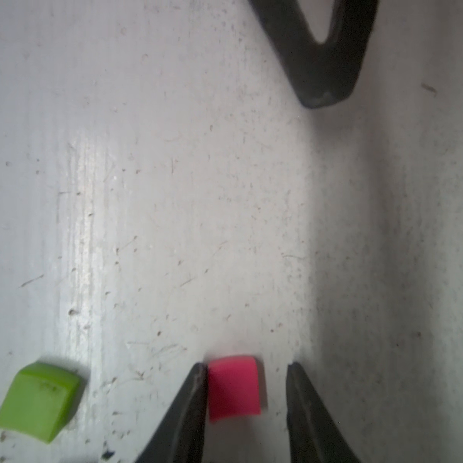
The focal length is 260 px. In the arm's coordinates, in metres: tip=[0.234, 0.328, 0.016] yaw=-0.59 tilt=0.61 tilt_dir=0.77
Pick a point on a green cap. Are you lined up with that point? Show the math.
Green cap: pixel (39, 401)
Where the gripper would land if it went straight down: (249, 377)
Offset right in the image ≈ -0.068 m
Offset up in the image ≈ -0.004 m
Image right, in the arm's axes = (cos(yaw), sin(yaw)) = (cos(-0.59), sin(-0.59)) = (0.831, -0.556)
Image up, in the arm's axes = (-sin(yaw), cos(yaw)) = (0.556, 0.831)
Move = offset right × image right + offset up × image up = -0.068 × (0.831, -0.556) + (-0.004) × (0.556, 0.831) = (-0.059, 0.034) m
Target = tip + move = (0.234, 0.328) + (-0.059, 0.034) = (0.175, 0.362) m
Length of the move = √((-0.059)² + 0.034²) = 0.068 m
Lined up (within 0.02 m)? 0.068 ≥ 0.02, so no
